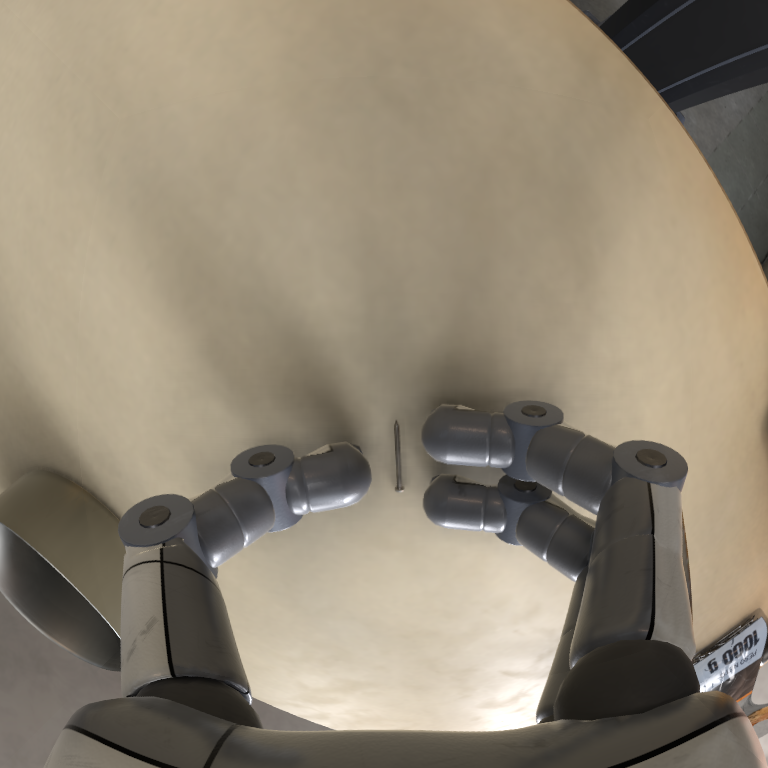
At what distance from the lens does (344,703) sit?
0.187 m

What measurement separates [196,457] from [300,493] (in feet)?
0.166

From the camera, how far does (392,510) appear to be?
0.128 metres

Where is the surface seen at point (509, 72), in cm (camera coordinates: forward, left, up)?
(8.0, -3.4, 8.5)

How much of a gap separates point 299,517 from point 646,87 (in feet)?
0.551

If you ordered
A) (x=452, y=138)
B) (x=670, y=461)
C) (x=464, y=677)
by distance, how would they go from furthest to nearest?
(x=464, y=677) > (x=452, y=138) > (x=670, y=461)

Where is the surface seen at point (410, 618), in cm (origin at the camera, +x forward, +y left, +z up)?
(15.0, -1.2, -10.2)

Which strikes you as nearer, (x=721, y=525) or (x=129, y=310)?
(x=129, y=310)

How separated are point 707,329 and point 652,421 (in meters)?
0.038

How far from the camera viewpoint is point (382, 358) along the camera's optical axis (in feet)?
0.360

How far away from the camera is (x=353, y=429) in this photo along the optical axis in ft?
0.387

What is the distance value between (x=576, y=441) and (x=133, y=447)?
0.144 m

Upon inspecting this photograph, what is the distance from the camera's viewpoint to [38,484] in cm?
12.0

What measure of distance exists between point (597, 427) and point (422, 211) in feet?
0.285

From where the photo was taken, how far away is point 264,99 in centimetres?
8.5

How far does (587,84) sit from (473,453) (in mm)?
111

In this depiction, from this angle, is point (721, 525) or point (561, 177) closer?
point (561, 177)

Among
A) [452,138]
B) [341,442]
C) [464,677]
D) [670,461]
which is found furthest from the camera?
[464,677]

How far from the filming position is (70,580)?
9.9 cm

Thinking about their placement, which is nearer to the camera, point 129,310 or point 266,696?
point 129,310

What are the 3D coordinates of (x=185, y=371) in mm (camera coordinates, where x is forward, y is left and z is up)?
(113, 63, 4)

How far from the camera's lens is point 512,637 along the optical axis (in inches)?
6.13

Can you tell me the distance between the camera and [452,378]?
111 millimetres
